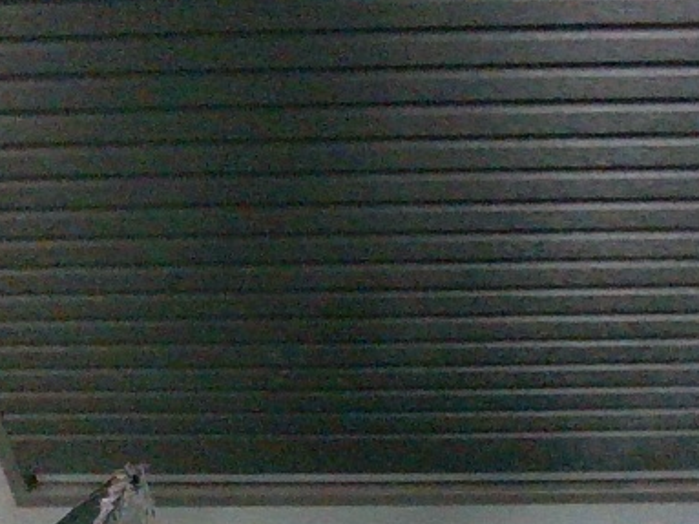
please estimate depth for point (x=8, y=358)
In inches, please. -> Roughly 23.0 inches
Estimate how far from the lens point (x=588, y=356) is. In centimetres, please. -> Roughly 55.0 centimetres
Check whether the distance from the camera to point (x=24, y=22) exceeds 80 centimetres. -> No
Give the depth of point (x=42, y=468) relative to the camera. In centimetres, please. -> Roughly 64.1 centimetres
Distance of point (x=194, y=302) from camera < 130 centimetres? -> Yes
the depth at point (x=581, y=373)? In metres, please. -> Roughly 0.556 metres
